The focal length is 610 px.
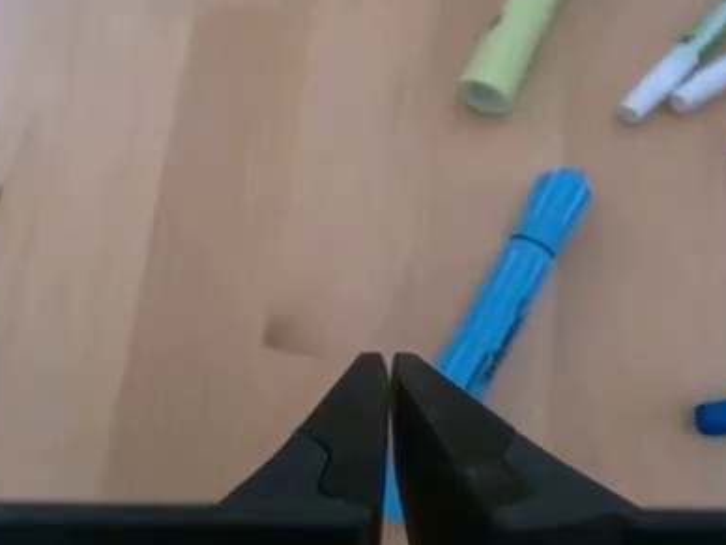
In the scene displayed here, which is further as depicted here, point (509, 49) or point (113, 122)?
point (113, 122)

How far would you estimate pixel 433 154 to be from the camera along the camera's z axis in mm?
214

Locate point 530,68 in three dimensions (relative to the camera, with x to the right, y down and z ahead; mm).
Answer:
(59, -72, 219)

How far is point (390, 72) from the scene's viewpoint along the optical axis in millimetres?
223

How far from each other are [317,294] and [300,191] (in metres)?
0.038

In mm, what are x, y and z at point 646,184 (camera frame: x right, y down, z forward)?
(94, -29, 207)

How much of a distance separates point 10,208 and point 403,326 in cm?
15.4

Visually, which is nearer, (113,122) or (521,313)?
(521,313)

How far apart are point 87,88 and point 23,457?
13.9 cm

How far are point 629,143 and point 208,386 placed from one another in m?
0.164

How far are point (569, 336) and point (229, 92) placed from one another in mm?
148

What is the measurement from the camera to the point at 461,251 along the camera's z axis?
0.675 ft

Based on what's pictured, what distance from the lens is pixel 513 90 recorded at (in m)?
0.207

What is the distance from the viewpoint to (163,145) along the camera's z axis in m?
0.223

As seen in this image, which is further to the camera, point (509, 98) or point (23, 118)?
point (23, 118)

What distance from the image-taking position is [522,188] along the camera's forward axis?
209 mm

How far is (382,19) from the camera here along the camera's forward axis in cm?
22.8

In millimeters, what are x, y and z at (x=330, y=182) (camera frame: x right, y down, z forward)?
(-12, -31, 215)

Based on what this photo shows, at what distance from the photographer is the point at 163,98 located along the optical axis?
228 millimetres

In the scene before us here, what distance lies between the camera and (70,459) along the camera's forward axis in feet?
0.651

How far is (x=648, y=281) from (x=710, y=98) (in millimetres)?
68
